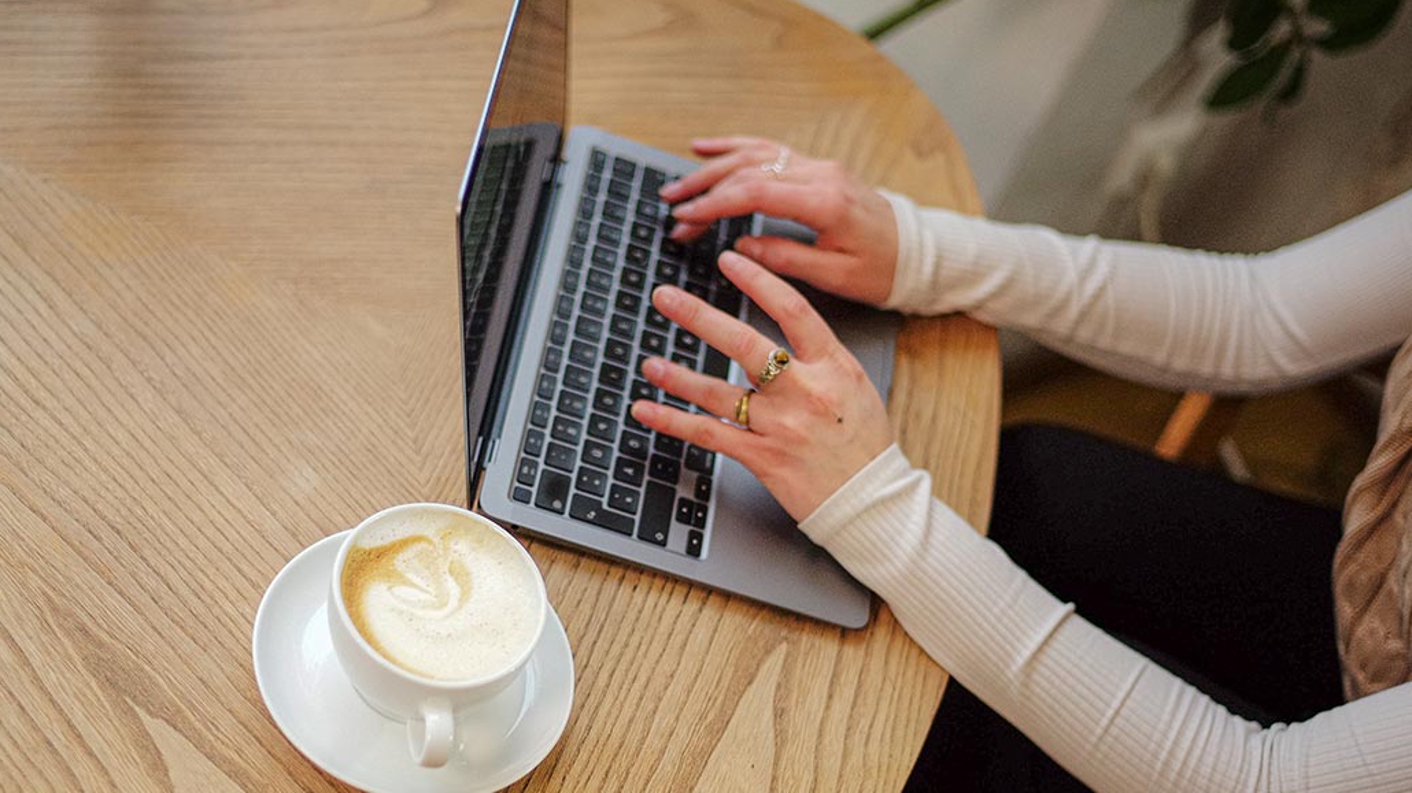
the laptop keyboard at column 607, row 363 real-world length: 23.2 cm.
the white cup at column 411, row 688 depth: 73.4 cm.
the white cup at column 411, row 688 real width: 9.5 cm.
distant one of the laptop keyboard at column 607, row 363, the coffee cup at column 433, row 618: The laptop keyboard.
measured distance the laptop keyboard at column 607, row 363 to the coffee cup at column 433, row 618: 26.6 cm.
